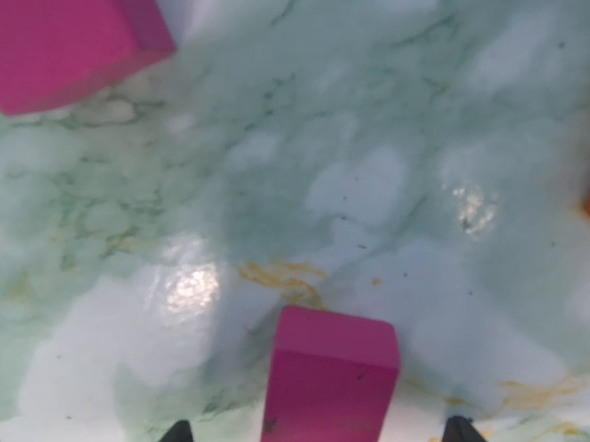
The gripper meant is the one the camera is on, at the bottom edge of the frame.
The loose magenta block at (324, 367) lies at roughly 0.08 meters from the camera.
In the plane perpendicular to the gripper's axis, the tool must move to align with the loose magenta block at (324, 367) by 0.00 meters to the right and 0.03 meters up.
